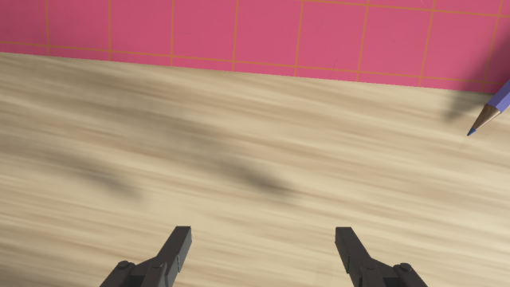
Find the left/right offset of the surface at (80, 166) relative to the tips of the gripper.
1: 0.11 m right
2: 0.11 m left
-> 2: 0.11 m left
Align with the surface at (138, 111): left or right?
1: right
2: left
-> 2: left
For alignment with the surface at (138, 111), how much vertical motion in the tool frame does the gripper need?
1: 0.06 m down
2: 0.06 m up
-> 2: 0.06 m up
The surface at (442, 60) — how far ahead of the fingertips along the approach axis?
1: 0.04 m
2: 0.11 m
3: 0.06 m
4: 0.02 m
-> 4: 0.02 m
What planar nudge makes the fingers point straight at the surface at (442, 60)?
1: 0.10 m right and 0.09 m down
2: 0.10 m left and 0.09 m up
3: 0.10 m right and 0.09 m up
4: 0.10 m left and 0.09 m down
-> 3: 0.10 m right and 0.09 m up
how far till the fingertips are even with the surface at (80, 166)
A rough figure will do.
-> 0.02 m
